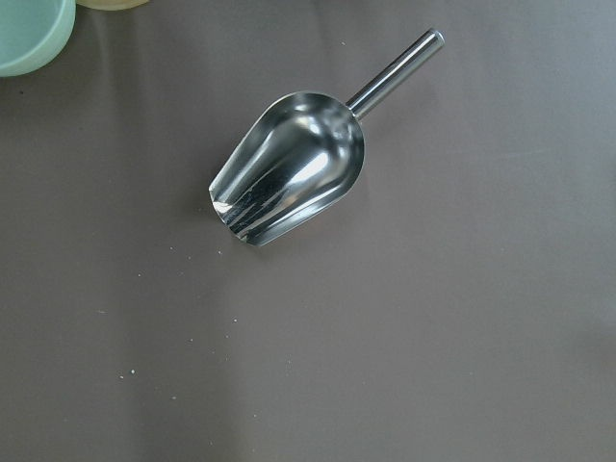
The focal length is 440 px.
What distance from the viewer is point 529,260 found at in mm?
406

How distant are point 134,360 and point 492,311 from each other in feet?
1.068

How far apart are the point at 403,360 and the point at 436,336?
0.037 metres

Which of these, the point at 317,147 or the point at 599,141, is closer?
the point at 317,147

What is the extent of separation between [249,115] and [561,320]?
34.1 centimetres

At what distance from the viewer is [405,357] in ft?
1.316

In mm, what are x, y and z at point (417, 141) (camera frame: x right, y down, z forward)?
(99, -80, 408)

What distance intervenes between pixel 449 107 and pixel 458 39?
64 millimetres

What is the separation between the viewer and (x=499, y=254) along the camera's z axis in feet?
1.330

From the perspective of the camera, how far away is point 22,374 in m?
0.397

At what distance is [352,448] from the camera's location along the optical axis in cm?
39.8

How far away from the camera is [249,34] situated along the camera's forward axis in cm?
41.1

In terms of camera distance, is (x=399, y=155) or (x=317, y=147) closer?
(x=317, y=147)

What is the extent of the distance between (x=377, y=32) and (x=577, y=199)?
9.46 inches

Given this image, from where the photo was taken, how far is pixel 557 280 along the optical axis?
0.405 metres

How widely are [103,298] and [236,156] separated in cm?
17.7

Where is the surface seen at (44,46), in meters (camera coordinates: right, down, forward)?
(-0.211, -0.146, 0.354)

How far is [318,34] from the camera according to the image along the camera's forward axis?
1.349 ft

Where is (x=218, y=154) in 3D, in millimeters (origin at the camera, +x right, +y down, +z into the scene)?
(-82, -69, 407)

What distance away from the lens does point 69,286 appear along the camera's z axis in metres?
0.401
